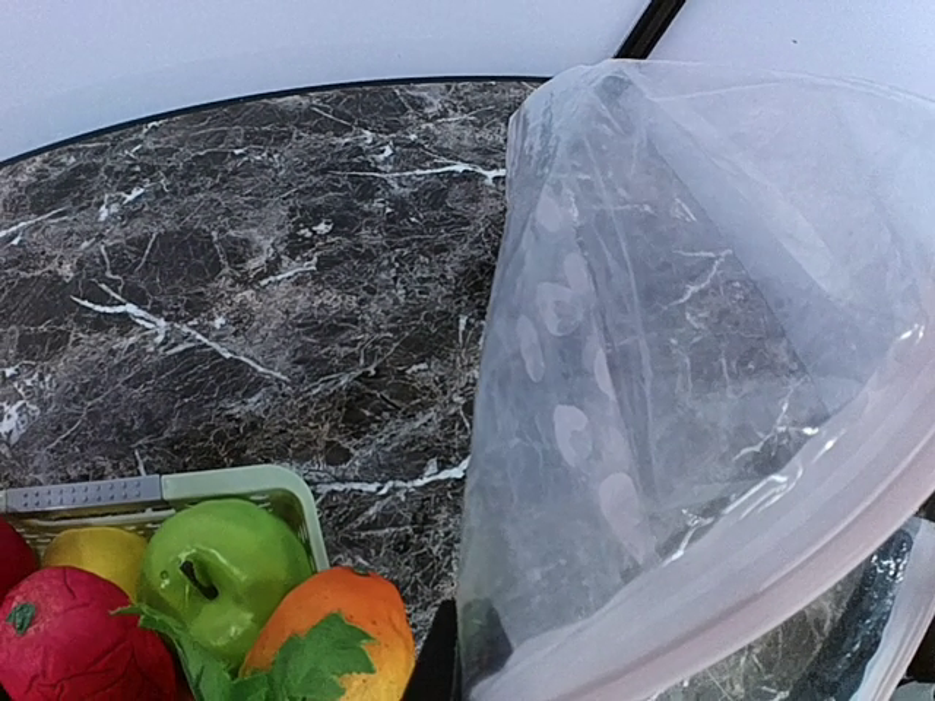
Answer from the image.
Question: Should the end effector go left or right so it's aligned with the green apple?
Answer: left

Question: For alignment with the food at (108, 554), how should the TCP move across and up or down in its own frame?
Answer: left by 14.9 centimeters, then down by 5.8 centimeters

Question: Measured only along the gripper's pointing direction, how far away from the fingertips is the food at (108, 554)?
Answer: 5.3 centimeters

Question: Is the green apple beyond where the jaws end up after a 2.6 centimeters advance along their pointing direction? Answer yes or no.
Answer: yes

